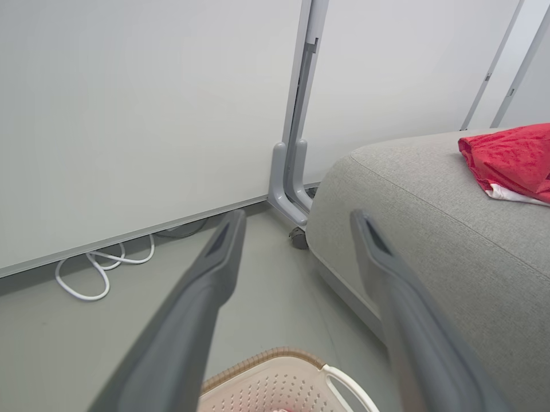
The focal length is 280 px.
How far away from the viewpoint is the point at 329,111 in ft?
2.636

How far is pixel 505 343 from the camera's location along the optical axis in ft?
0.981

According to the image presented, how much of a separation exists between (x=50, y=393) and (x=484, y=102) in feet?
5.697

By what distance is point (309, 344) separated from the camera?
553 millimetres

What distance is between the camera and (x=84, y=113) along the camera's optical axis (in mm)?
486

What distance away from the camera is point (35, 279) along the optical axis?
0.623m

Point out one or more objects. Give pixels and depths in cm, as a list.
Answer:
- wall panel (112, 114): 51.1 cm

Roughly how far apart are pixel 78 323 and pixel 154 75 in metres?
0.478

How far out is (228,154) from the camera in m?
0.690

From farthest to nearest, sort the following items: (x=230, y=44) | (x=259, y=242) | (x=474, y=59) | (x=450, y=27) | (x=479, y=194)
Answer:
(x=474, y=59) > (x=450, y=27) > (x=259, y=242) > (x=230, y=44) > (x=479, y=194)

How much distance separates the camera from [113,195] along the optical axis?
589 millimetres

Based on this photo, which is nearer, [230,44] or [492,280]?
[492,280]

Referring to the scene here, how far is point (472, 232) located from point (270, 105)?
51.8 centimetres

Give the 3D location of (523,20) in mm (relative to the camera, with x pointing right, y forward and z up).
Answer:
(1029, 989, 777)

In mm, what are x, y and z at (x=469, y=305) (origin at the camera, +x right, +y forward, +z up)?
(247, 329, -127)

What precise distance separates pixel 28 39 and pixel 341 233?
1.823 feet

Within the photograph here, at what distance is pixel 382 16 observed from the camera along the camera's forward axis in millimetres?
702

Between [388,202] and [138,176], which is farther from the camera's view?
[138,176]
